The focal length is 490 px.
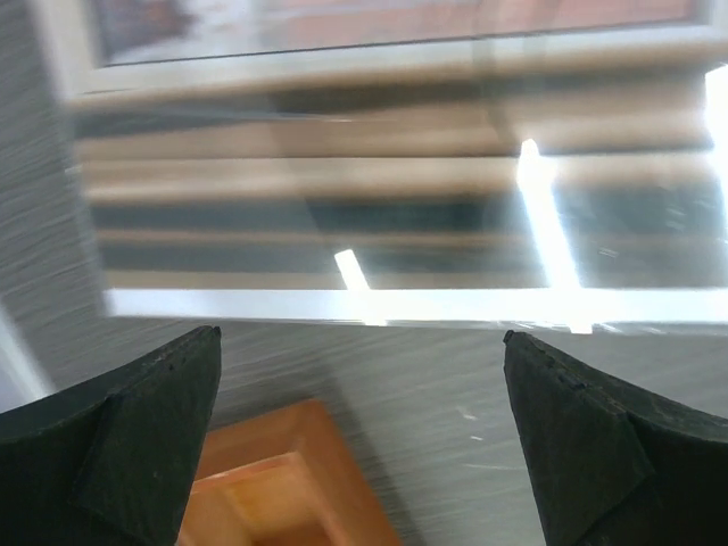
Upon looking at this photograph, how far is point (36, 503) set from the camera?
6.7 cm

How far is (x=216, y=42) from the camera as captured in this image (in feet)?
0.731

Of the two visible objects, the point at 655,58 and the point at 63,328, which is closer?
the point at 655,58

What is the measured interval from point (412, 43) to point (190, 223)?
0.458 feet

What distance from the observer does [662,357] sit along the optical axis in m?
0.246

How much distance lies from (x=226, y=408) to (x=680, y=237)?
0.847 feet

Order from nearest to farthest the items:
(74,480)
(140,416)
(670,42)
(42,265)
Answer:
1. (74,480)
2. (140,416)
3. (670,42)
4. (42,265)

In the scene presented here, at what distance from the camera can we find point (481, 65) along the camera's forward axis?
211 millimetres

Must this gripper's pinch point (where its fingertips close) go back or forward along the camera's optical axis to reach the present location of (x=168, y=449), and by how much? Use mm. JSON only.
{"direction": "back", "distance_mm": 39}

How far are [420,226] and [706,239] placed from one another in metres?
0.130

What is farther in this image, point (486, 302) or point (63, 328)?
point (63, 328)

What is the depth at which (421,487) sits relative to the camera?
293mm

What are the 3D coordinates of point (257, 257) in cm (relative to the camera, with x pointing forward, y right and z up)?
(25.6, -5.5, 0.8)

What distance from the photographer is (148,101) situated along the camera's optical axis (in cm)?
23.7

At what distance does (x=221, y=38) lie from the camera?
222mm

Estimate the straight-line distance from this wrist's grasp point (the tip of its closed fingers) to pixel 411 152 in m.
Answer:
0.110

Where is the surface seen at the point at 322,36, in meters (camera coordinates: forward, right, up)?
(0.216, -0.018, 0.104)

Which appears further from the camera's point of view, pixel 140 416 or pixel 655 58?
pixel 655 58

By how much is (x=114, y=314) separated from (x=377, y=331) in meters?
0.153

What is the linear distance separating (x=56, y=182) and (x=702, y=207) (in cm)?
31.9

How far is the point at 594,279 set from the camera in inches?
9.20

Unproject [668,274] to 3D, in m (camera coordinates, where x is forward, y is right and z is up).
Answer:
(0.228, 0.143, -0.001)

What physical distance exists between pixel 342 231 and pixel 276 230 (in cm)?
3.4

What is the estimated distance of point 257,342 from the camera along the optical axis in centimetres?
27.7

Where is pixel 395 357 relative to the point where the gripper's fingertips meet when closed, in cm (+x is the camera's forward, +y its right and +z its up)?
(11.8, 1.8, -2.7)

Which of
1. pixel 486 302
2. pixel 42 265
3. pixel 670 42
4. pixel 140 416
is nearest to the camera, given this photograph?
pixel 140 416

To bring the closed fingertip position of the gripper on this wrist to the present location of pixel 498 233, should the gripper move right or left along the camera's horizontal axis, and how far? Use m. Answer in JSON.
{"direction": "right", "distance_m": 0.065}
